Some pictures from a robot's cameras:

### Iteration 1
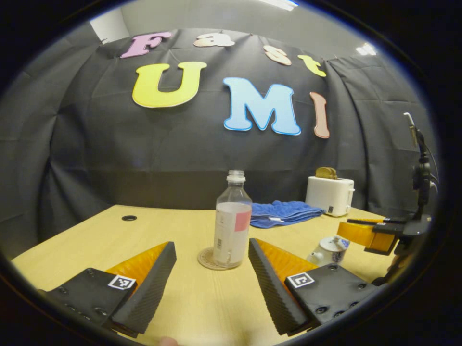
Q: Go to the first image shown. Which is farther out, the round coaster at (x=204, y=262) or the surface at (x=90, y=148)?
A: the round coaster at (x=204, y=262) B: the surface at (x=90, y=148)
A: B
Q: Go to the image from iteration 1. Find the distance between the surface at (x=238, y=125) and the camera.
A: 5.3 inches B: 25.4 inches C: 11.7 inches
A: B

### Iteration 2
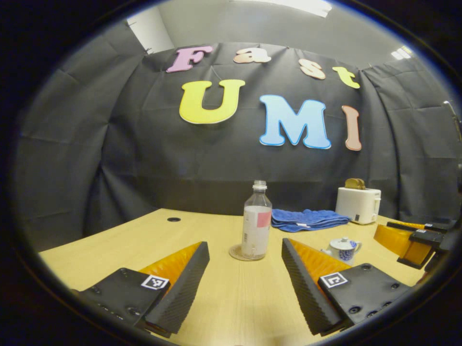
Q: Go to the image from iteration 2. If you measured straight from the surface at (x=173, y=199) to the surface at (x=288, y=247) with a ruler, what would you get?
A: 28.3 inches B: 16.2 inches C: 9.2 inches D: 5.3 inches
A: A
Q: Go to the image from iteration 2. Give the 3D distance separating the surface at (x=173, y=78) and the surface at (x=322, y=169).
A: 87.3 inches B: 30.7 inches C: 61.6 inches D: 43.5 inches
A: D
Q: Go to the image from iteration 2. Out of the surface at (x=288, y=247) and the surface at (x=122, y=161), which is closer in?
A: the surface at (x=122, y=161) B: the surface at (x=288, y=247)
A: B
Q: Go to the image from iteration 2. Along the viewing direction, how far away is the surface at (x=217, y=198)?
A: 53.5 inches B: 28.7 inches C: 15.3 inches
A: B
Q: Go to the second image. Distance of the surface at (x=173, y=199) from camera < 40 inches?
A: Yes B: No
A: A
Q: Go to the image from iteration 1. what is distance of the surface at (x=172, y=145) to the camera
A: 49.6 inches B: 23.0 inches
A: B
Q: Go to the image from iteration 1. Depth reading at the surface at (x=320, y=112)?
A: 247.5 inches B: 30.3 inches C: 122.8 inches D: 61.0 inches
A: B
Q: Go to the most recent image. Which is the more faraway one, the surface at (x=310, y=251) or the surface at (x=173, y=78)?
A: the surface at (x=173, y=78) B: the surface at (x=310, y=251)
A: A
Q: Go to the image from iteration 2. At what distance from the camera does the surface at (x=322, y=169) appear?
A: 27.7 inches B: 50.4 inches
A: A
